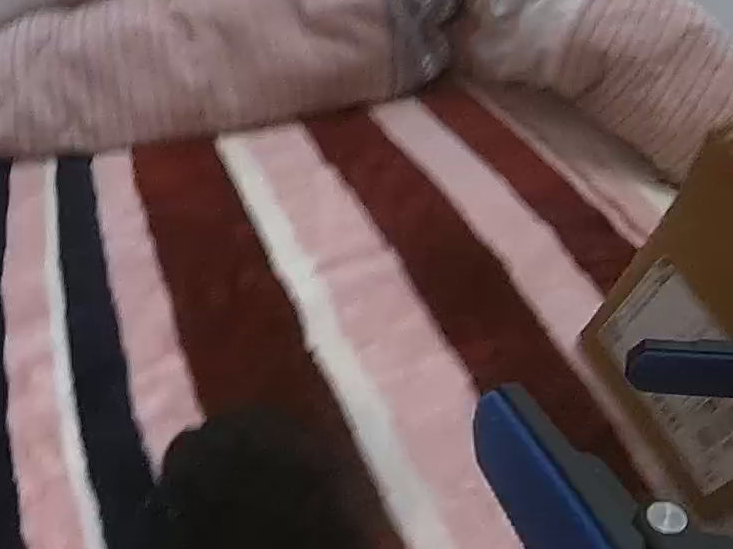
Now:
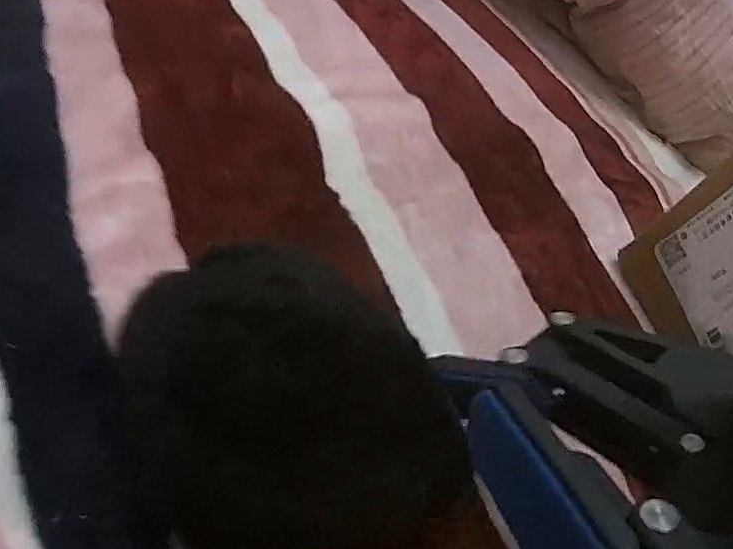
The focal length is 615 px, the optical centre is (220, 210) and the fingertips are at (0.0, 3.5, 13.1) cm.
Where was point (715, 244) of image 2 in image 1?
[641, 322]
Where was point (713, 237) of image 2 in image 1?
[639, 317]
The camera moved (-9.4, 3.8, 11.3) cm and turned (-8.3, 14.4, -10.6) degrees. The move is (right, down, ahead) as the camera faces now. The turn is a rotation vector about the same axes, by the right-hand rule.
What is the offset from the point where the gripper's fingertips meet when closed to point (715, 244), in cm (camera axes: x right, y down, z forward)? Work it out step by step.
Match in image 1: (641, 322)
Lens distortion: too large to triangulate
Estimated depth ≈ 22.8 cm
Right of the camera ≈ 24.2 cm
Down from the camera ≈ 1.7 cm
Offset = (right, down, depth) − fingertips = (24.2, 1.7, 22.8) − (0.0, 3.5, 13.1) = (24.2, -1.8, 9.7) cm
Would the fingertips close on that exact spot? no
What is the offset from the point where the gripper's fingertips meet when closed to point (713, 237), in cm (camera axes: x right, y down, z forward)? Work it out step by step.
Match in image 1: (639, 317)
Lens distortion: too large to triangulate
Estimated depth ≈ 22.9 cm
Right of the camera ≈ 24.2 cm
Down from the camera ≈ 1.3 cm
Offset = (right, down, depth) − fingertips = (24.2, 1.3, 22.9) − (0.0, 3.5, 13.1) = (24.2, -2.2, 9.8) cm
Would the fingertips close on that exact spot? no
